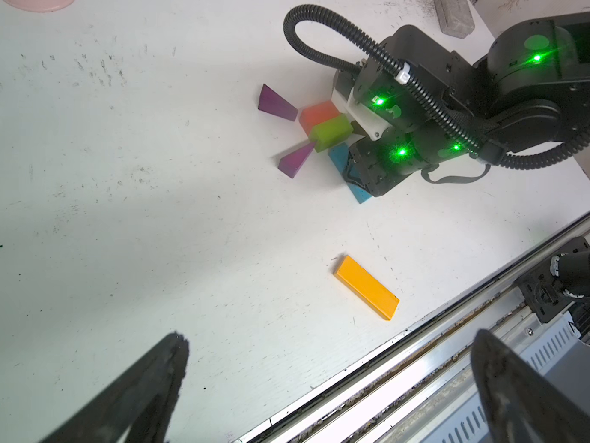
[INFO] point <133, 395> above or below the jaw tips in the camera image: below
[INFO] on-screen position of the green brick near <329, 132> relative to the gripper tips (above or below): above
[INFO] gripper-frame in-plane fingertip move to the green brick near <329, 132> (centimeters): right: 0.1; down: 4.4
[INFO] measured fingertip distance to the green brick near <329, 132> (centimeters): 35.8
